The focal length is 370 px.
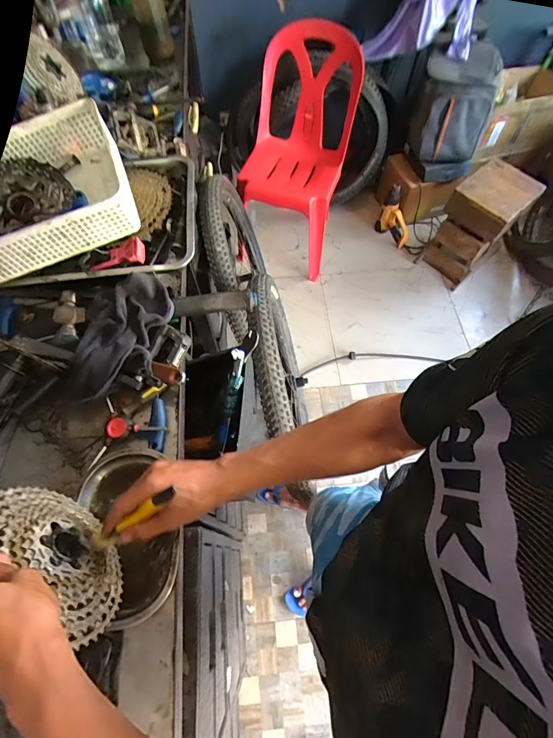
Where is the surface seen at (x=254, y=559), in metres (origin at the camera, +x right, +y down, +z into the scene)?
(-0.074, 0.643, 1.245)

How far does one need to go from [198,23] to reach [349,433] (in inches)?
69.80

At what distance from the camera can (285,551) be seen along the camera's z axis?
4.141ft

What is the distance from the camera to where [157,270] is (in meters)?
0.645

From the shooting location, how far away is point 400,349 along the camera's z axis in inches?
62.64

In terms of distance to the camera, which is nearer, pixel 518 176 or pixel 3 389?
pixel 3 389

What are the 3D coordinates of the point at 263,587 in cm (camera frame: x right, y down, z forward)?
(-4.3, 71.7, 121.4)

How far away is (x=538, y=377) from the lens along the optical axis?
211 mm

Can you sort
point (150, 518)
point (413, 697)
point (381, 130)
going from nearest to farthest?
point (413, 697) < point (150, 518) < point (381, 130)

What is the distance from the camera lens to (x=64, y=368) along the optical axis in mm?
576

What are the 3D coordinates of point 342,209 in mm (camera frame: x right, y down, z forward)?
(359, -869, 2008)

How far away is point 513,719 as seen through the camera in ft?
0.594

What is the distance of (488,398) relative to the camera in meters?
0.246

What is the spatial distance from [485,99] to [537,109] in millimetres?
358

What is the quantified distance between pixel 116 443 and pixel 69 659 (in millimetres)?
325

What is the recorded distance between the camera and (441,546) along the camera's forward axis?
0.251 meters

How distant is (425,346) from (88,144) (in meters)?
1.371

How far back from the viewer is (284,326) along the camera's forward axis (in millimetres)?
1373

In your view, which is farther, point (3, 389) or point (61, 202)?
point (61, 202)

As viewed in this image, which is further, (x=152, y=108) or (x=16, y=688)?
(x=152, y=108)

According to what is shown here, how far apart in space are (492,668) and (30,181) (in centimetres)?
83.0

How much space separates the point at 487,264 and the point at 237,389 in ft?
5.016

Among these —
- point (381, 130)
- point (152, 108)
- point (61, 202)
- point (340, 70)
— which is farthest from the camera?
point (381, 130)
